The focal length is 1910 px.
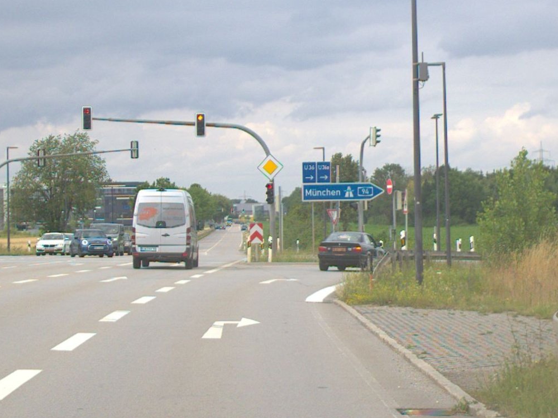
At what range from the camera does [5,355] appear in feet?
73.0

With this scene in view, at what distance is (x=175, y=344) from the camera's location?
24845mm

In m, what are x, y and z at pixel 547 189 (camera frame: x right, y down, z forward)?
(6.49, -0.47, 46.33)

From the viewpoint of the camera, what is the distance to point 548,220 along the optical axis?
45.8 m

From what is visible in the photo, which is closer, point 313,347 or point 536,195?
point 313,347

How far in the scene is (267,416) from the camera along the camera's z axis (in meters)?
15.5

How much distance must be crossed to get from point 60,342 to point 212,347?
2.14m

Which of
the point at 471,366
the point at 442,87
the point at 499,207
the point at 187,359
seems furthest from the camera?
the point at 499,207

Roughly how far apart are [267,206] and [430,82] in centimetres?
3900

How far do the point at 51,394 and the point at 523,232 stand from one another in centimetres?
2974

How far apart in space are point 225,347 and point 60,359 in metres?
3.13

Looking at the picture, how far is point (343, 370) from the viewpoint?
66.6 feet

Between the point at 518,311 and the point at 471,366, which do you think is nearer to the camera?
the point at 471,366

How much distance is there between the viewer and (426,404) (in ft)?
54.5

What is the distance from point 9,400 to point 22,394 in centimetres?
61

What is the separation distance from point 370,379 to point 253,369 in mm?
1698

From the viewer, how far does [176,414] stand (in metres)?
15.5

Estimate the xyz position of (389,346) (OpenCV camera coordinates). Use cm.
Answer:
(141, 175, 2458)

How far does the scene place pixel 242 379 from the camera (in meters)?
19.1

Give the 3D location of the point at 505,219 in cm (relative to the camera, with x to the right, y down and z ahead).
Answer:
(545, 24, 4615)

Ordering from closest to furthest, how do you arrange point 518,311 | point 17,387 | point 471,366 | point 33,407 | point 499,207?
point 33,407
point 17,387
point 471,366
point 518,311
point 499,207

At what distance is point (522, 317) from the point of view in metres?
30.2

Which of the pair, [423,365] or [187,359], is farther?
[187,359]
